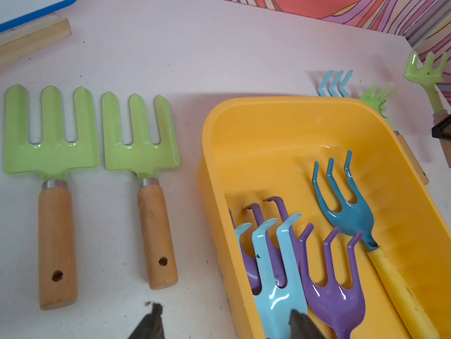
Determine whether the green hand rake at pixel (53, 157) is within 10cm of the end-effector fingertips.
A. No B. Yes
A. No
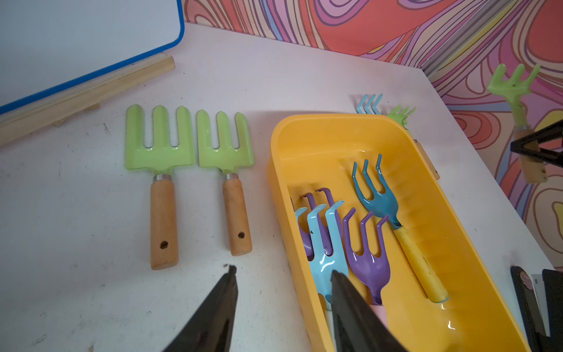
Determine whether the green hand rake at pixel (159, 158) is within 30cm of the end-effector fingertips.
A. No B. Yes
B. Yes
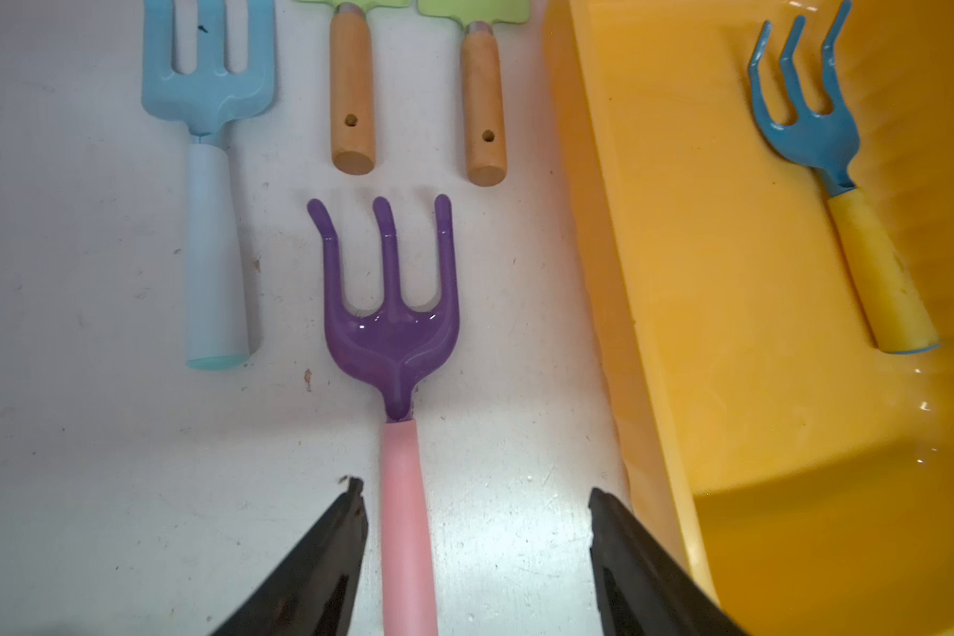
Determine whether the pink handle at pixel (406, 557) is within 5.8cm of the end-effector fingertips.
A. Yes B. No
B. No
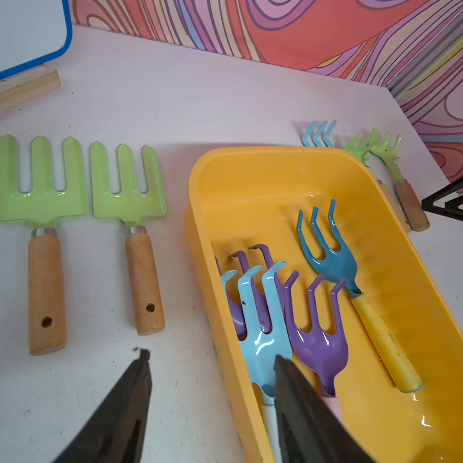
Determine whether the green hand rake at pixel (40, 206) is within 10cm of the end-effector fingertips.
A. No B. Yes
A. No
